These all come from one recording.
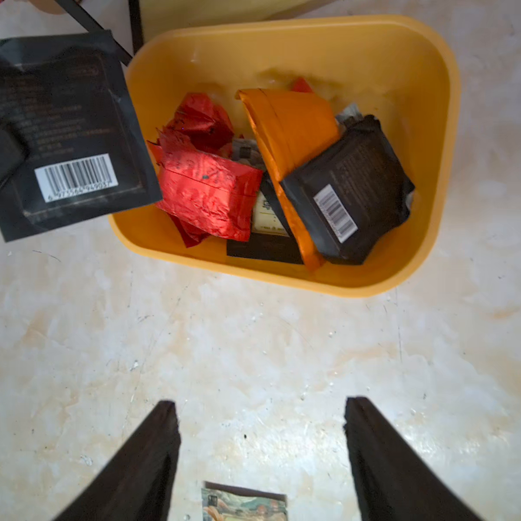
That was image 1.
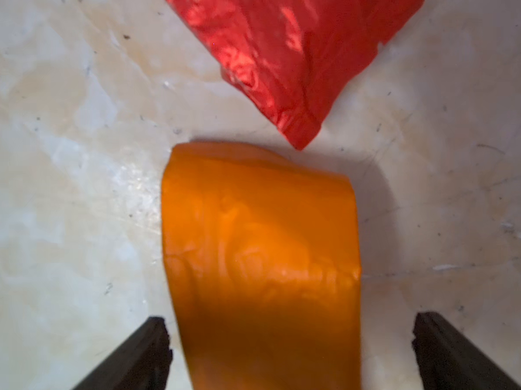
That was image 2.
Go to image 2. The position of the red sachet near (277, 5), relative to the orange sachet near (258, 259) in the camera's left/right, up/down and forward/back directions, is 1 centimetre right, 6 centimetres up and 1 centimetre back.
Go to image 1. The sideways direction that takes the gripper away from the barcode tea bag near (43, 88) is right.
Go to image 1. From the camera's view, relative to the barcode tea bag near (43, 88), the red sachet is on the right.
